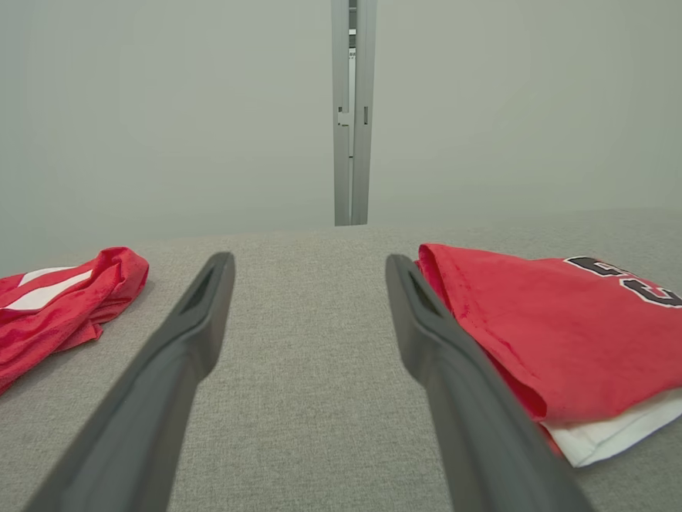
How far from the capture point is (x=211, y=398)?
0.266 meters

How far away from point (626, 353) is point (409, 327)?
0.838 feet

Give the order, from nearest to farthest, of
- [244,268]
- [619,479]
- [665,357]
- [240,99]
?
[619,479]
[665,357]
[244,268]
[240,99]

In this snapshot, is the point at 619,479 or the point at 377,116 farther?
the point at 377,116

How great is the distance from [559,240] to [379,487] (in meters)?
0.399

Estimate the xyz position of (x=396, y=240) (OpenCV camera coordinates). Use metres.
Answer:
(0.071, -0.020, 0.494)

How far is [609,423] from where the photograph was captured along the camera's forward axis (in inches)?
9.48

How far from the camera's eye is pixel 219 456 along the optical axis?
23.2cm

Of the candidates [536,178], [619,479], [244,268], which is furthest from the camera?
[536,178]

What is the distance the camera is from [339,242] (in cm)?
49.2

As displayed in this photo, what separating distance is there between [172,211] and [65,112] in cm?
28.4

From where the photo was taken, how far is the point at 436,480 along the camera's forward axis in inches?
9.06

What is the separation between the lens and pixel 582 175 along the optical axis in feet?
3.033

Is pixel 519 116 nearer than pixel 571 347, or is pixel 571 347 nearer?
pixel 571 347

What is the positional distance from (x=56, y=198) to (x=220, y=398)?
2.469ft

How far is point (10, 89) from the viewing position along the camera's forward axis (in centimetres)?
63.4

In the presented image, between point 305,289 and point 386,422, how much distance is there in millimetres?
163

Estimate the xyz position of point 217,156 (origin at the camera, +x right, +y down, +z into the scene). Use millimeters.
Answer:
(-261, -212, 765)

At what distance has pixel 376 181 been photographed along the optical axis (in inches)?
33.47

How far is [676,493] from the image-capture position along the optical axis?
232 mm

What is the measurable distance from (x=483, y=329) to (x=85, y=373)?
312 millimetres

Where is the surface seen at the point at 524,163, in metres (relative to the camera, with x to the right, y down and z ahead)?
(0.408, -0.209, 0.887)

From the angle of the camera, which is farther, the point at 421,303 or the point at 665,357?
the point at 665,357
